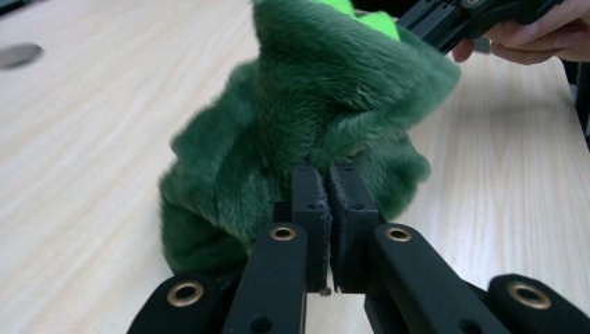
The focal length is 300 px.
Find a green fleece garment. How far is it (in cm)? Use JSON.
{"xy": [320, 105], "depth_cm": 11.0}
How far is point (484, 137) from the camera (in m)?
0.244
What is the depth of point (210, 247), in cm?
14.6
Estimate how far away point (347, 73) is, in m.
0.101
